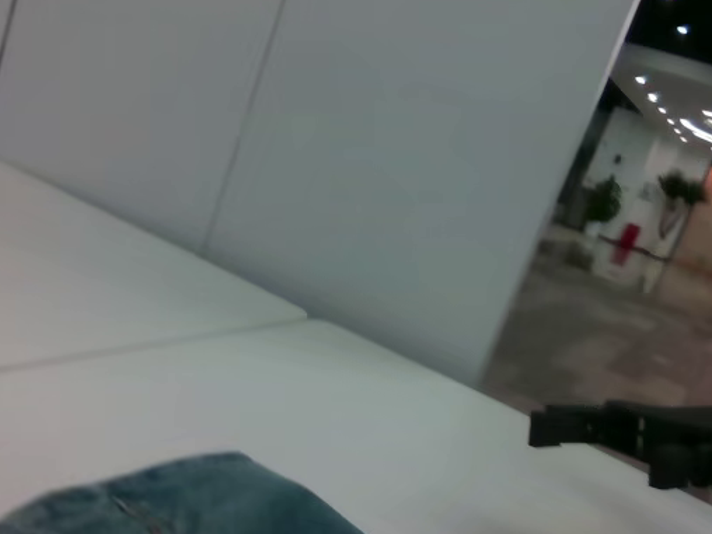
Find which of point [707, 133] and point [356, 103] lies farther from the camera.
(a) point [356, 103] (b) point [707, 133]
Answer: (b) point [707, 133]
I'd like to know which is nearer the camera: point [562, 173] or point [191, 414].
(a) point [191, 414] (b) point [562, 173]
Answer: (a) point [191, 414]
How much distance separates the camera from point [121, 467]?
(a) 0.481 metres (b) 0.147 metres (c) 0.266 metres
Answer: (a) 0.481 metres
